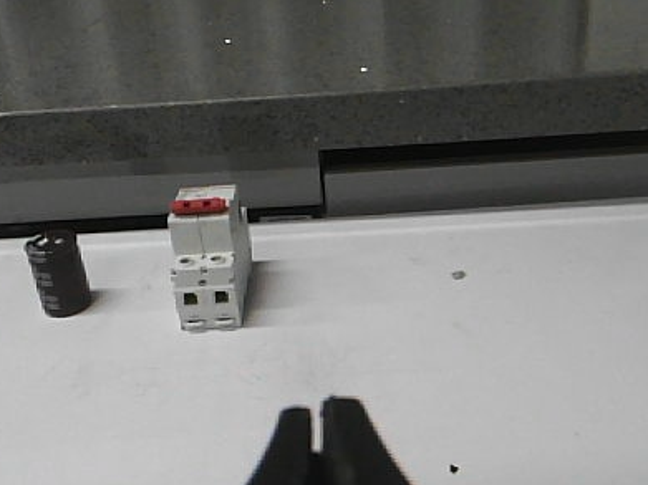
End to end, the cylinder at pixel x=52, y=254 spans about 5 centimeters.
